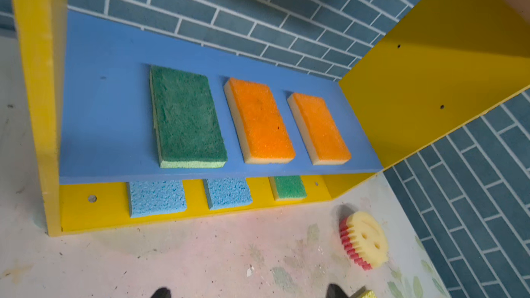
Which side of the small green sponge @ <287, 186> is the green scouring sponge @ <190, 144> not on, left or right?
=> Right.
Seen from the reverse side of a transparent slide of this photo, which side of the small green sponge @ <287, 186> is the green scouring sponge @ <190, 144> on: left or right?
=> Right.
